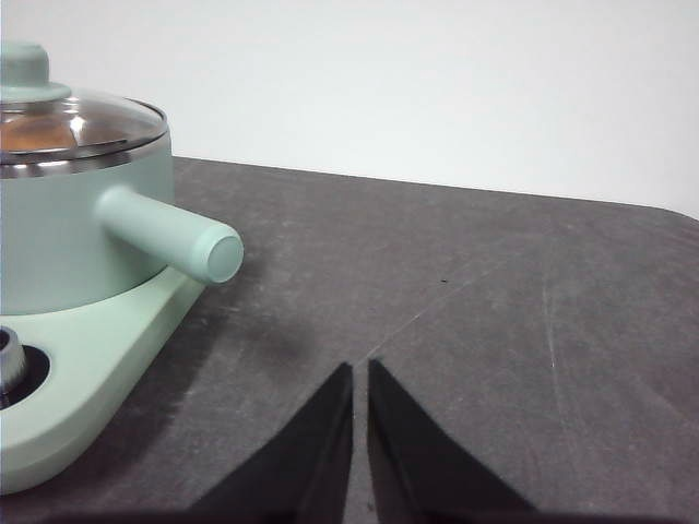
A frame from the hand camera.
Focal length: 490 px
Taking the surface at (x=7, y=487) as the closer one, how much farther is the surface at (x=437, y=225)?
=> approximately 38.6 cm
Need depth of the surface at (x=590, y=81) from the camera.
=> approximately 65.2 cm
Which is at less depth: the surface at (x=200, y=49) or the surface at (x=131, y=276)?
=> the surface at (x=131, y=276)
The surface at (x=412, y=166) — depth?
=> approximately 72.7 cm
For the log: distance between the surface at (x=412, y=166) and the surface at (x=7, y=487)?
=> approximately 61.2 cm
